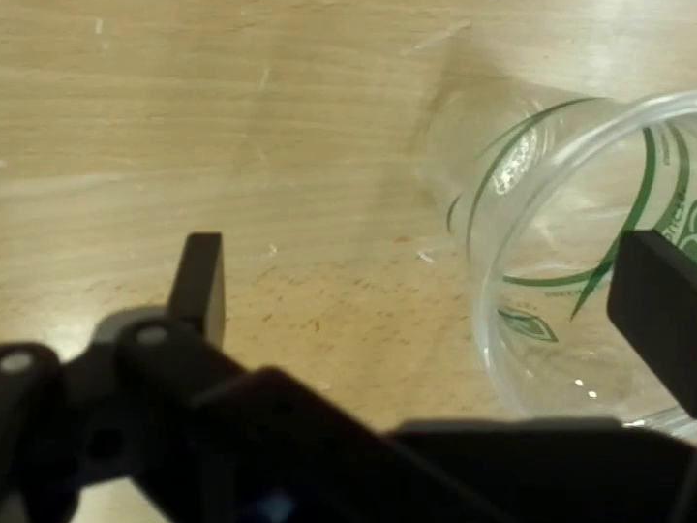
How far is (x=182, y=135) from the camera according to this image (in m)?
0.25

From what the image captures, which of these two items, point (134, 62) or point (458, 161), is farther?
point (458, 161)

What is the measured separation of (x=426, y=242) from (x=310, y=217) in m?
0.05

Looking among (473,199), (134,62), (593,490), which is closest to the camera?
(593,490)

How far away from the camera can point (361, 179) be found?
0.878 ft

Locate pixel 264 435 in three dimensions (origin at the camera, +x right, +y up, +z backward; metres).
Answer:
(-0.010, -0.020, -0.084)

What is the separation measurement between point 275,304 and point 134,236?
60 mm

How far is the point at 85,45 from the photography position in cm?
23.2

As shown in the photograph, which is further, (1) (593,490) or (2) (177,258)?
(2) (177,258)

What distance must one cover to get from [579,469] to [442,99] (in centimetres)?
19.3

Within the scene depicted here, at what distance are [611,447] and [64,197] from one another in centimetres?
21.1

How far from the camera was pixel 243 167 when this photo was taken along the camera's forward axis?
257 millimetres

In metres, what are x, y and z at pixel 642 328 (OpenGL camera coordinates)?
(0.061, -0.014, -0.153)

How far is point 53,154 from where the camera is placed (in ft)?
0.80

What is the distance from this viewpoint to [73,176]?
0.25 meters

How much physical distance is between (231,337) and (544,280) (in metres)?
0.13

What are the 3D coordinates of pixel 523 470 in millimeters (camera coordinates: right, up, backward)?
(21, -25, -89)

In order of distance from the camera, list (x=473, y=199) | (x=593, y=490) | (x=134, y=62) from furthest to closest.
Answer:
(x=473, y=199) > (x=134, y=62) > (x=593, y=490)

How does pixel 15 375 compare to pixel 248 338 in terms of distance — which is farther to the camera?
pixel 248 338

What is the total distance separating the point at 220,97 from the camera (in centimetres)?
24.7

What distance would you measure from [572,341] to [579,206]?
54 mm

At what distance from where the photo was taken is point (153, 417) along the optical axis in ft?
0.36

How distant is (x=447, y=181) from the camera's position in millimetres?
275
